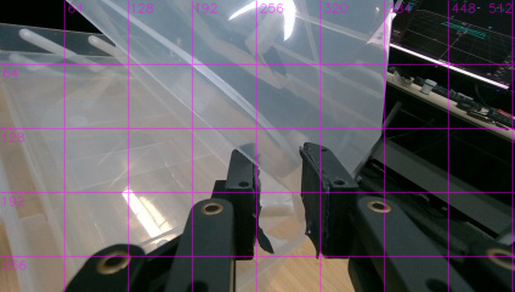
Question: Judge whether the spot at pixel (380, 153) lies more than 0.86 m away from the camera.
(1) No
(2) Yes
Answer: 2

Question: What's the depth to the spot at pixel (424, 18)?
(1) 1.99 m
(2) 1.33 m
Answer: 2

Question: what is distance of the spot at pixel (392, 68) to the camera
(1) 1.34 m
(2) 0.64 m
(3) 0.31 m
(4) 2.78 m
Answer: 1

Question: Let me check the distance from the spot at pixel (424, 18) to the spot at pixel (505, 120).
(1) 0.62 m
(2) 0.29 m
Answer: 1

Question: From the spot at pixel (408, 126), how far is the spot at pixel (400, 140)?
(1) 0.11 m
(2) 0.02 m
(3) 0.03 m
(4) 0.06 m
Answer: 1

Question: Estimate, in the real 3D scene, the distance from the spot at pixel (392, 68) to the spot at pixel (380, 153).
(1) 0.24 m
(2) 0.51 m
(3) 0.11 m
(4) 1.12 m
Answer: 2

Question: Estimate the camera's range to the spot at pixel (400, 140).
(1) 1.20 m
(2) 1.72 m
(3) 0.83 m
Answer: 2

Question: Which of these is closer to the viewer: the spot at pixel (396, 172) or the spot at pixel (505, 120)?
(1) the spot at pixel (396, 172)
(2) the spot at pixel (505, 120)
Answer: 2

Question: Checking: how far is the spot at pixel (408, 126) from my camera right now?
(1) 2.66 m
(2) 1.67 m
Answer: 2

